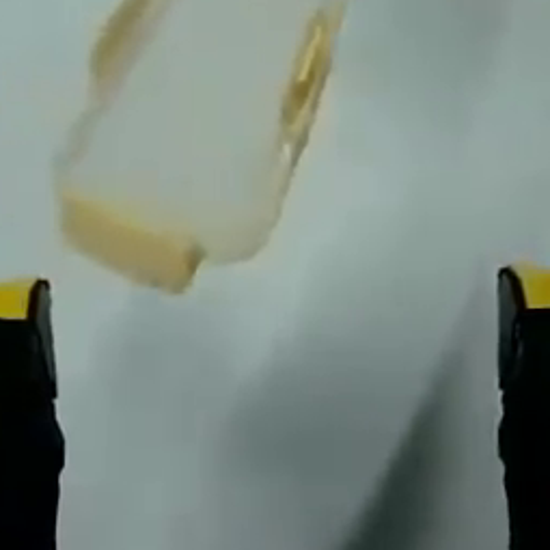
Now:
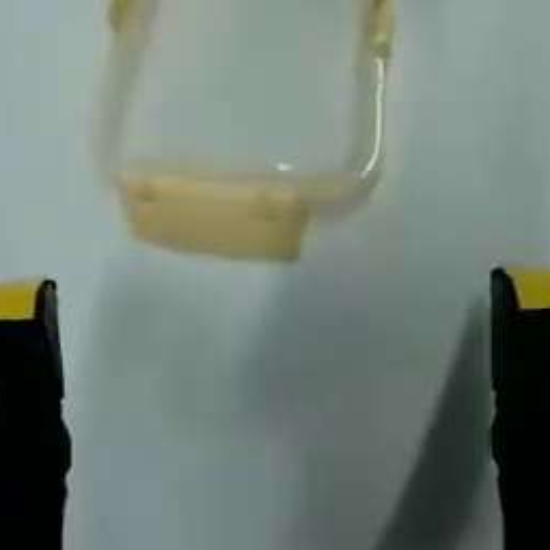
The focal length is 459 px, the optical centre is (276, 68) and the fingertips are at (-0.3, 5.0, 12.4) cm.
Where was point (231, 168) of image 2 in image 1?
[151, 208]
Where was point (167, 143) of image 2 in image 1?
[111, 179]
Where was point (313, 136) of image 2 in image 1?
[224, 196]
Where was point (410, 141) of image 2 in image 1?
[323, 209]
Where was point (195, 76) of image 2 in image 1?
[145, 128]
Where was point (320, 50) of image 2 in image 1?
[250, 129]
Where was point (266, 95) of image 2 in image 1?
[195, 155]
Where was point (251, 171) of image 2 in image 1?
[165, 213]
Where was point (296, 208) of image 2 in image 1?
[193, 247]
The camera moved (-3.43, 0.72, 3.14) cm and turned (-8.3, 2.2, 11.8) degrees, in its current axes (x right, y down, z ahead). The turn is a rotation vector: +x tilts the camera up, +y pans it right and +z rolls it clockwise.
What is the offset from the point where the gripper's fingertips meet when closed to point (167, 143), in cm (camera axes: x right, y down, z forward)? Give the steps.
In image 1: (111, 179)
Lens distortion: too large to triangulate
Depth by eye: about 17.1 cm
Right of the camera: about -4.2 cm
Down from the camera: about 2.9 cm
Offset = (right, down, depth) - fingertips = (-4.2, 2.9, 17.1) - (-0.3, 5.0, 12.4) = (-3.9, -2.1, 4.7) cm
Would the fingertips close on that exact spot? no
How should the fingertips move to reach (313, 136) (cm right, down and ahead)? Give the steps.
In image 1: (224, 196)
Lens distortion: small
Without the rotation = (224, 196) rotated by (8.3, -2.2, -11.8) degrees = (228, 137)
Shift in x = 228 - 313 = -85 px
Pixels from centre = 228 - 276 = -48 px
Depth = (focal length * move right - pixels from centre * move ahead) / shift = (459 * (-3.43) - (-48) * 3.14) / (-85) = (-1574.37 - (-150.72)) / (-85) = -1423.65 / (-85) = 16.7 cm
Right of the camera = (x - centre x) * depth / focal length = (313 - 276) * 16.7 / 459 = 1.3 cm
Down from the camera = (y - centre y) * depth / focal length = (136 - 68) * 16.7 / 459 = 2.5 cm
Offset = (right, down, depth) - fingertips = (1.3, 2.5, 16.7) - (-0.3, 5.0, 12.4) = (1.6, -2.5, 4.3) cm
Would the fingertips close on that exact spot? no
